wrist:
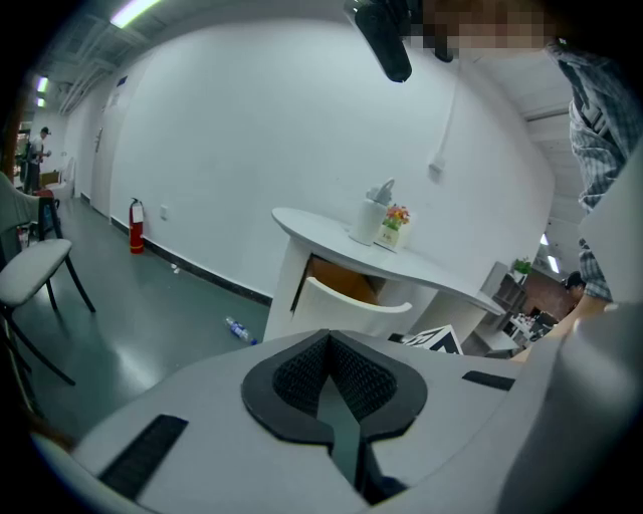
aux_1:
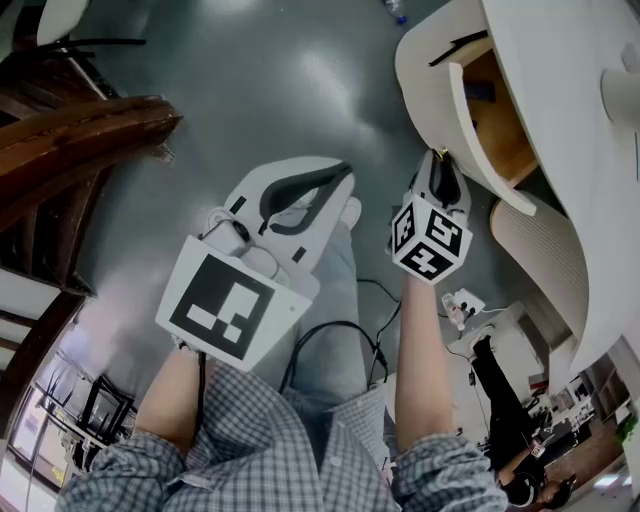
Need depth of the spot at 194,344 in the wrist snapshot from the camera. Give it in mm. 572
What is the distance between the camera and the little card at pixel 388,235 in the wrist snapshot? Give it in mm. 653
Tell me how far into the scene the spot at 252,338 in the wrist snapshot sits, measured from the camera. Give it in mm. 769
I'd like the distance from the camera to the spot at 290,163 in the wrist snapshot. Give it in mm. 747
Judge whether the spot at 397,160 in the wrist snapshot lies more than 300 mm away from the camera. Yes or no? yes
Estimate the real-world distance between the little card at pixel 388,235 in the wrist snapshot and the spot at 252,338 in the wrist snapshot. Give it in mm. 923
